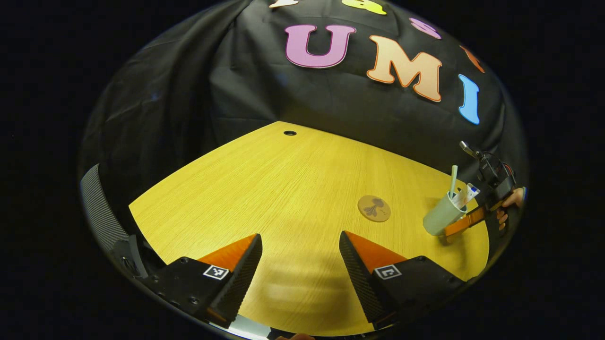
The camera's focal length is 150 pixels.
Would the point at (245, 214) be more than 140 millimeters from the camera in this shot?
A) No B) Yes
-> B
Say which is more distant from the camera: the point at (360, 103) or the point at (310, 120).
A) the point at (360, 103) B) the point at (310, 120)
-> B
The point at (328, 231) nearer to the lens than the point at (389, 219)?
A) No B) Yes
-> B
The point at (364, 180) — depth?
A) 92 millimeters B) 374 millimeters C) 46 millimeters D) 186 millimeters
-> B
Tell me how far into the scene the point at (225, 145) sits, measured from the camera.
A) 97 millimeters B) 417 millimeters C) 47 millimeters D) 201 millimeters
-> B
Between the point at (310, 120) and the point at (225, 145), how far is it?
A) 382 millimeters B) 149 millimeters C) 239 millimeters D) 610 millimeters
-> A
